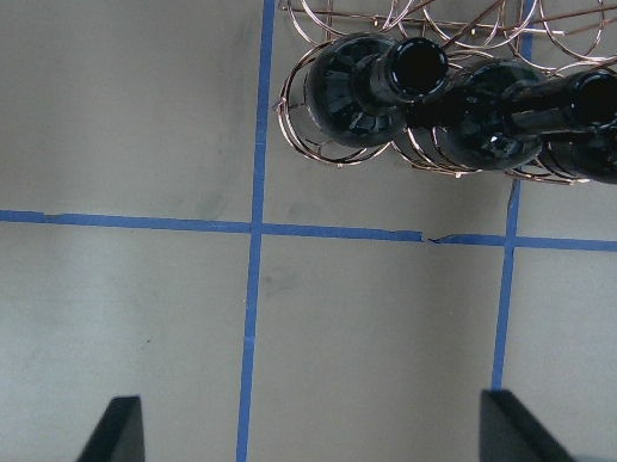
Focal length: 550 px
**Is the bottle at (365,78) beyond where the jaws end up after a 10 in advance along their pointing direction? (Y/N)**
N

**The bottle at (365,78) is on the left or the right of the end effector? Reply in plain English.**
Relative to my fingers, the bottle at (365,78) is on my right.

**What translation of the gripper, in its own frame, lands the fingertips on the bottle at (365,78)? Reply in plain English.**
The TCP reaches the bottle at (365,78) after a tool-frame translation of 1.7 in to the right, 4.5 in up and 6.5 in forward.

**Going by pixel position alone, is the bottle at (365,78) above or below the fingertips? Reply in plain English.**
In the 2D image, the bottle at (365,78) is above the fingertips.

